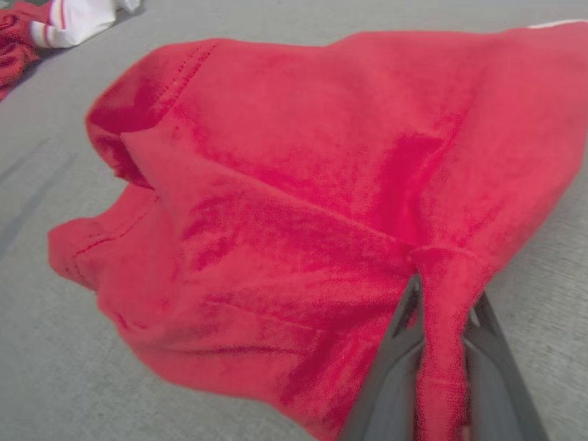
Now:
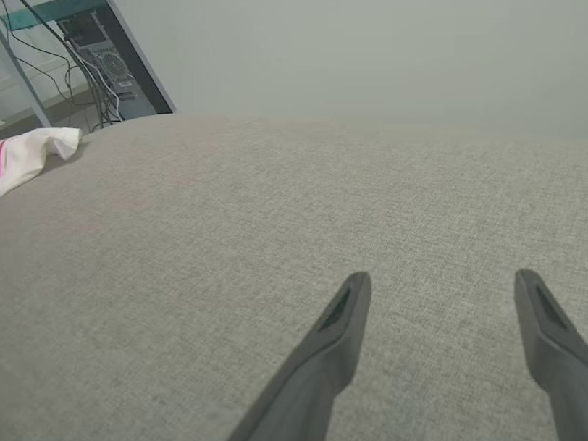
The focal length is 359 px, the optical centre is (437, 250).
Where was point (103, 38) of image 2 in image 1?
out of view
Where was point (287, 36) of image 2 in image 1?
out of view
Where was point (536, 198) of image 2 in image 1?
out of view
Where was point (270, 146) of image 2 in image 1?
out of view
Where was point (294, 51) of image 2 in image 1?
out of view
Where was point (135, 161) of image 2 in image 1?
[206, 10]
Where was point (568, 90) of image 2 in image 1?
out of view
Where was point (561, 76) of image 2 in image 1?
out of view
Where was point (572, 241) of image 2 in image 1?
out of view
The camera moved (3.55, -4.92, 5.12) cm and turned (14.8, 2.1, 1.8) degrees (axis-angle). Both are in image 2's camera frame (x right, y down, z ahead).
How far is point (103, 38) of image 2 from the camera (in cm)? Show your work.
Same point in image 1: out of view, so can't triangulate
Estimated depth ≈ 124.2 cm
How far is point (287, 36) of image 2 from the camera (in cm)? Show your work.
Same point in image 1: out of view, so can't triangulate
Estimated depth ≈ 61.1 cm
